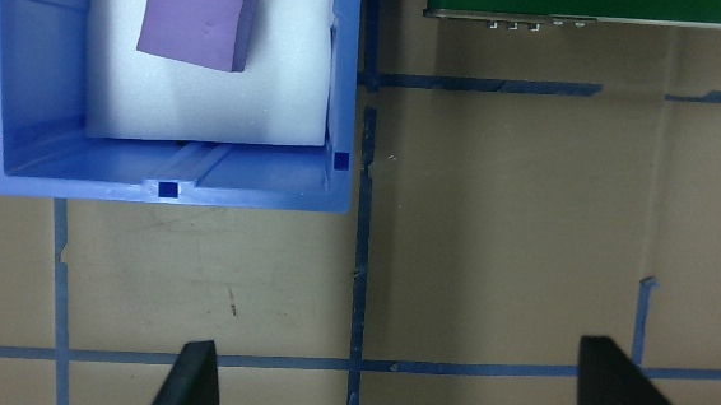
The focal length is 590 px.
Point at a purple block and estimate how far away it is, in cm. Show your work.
Location: (200, 7)
Opposite edges: (146, 4), (251, 25)
Size in the image = sqrt((251 - 146)**2 + (25 - 4)**2) = 107 px
Physical size ~ 6.7 cm
Depth = focal length * physical size / size in the image = 590 * 6.7 / 107 = 36.9 cm
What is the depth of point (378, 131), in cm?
46.5
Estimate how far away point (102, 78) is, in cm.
41.7
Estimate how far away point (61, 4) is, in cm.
37.4
